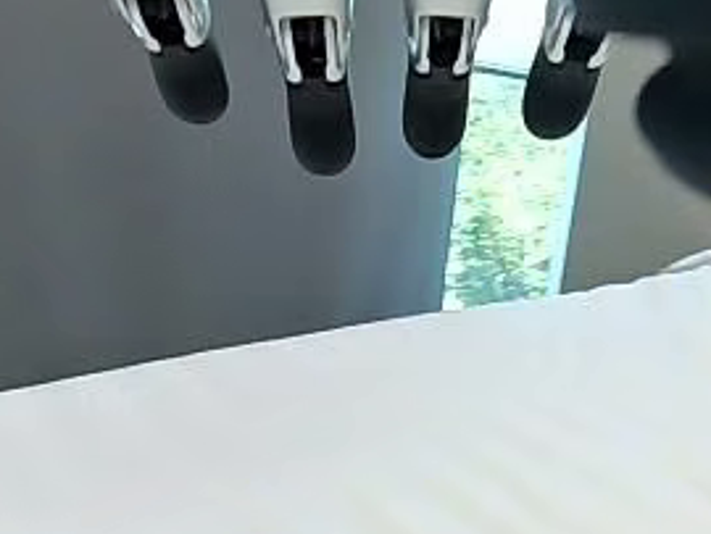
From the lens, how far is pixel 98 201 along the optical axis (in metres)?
1.304

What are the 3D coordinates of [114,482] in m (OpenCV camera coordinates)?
(-0.107, 0.098, 0.379)

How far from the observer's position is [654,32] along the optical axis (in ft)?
0.201

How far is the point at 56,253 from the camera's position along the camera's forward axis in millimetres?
1294

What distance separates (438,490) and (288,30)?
0.266m

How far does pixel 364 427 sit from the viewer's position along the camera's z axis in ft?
1.423

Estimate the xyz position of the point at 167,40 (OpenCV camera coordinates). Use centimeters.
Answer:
(-3.7, -4.4, 17.1)

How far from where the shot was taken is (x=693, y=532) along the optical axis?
1.156 ft

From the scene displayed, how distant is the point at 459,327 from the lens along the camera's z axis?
1.900 ft

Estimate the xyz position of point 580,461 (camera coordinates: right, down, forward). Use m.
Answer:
(0.115, 0.100, 0.407)

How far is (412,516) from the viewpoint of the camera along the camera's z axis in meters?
0.357

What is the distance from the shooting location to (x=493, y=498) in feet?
1.222

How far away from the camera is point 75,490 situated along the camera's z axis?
37.4cm
